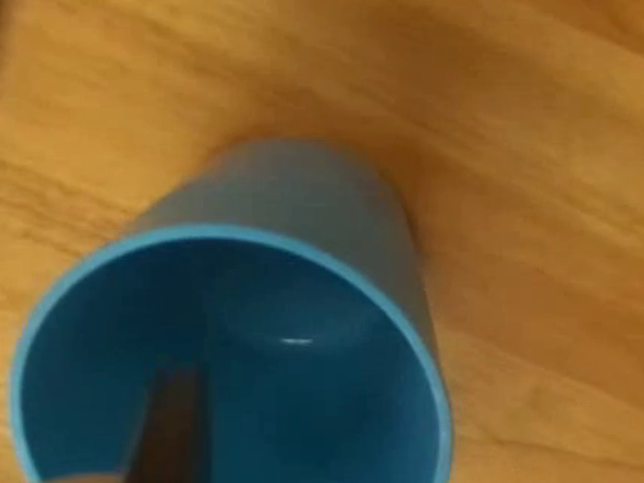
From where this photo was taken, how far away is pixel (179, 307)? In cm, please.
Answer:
26.2
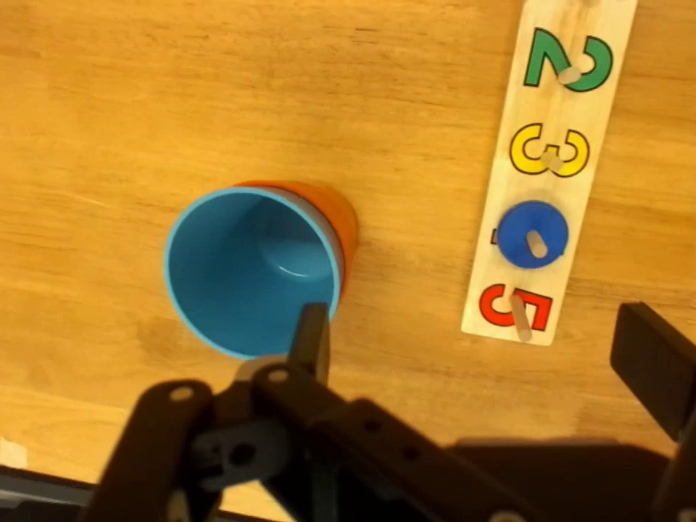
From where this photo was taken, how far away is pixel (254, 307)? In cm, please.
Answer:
29.1
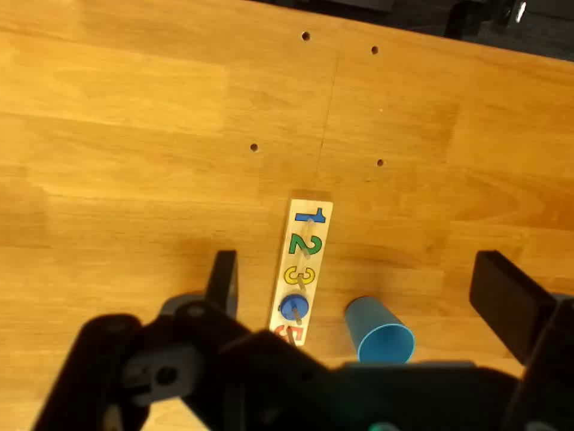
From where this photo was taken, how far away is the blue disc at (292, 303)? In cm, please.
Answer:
57.8
